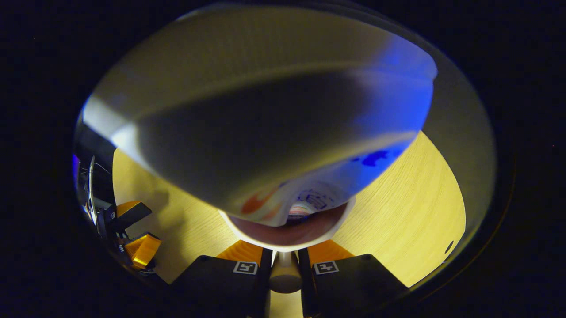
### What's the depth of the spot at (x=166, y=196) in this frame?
23 centimeters.

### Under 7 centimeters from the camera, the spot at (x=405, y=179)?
no

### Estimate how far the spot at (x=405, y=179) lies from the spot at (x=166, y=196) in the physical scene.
Estimated: 49 centimeters.

